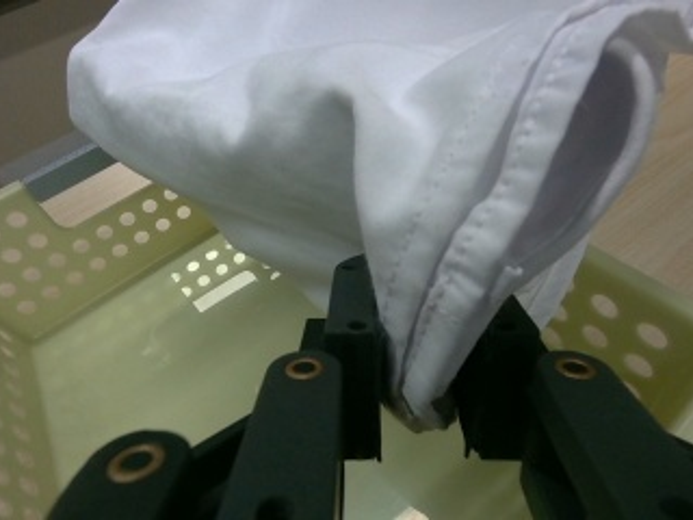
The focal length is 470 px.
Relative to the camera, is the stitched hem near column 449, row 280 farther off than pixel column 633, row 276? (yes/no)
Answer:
no
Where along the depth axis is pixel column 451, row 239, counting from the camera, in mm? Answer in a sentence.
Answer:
The camera is separated from pixel column 451, row 239 by 71 millimetres.
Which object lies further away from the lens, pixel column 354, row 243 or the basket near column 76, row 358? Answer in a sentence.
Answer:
Of pixel column 354, row 243 and the basket near column 76, row 358, the camera is farther from the basket near column 76, row 358.
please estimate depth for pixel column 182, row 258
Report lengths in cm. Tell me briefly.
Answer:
The depth of pixel column 182, row 258 is 31.0 centimetres.
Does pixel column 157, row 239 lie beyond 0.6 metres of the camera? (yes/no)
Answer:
no
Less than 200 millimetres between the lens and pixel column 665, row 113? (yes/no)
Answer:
no
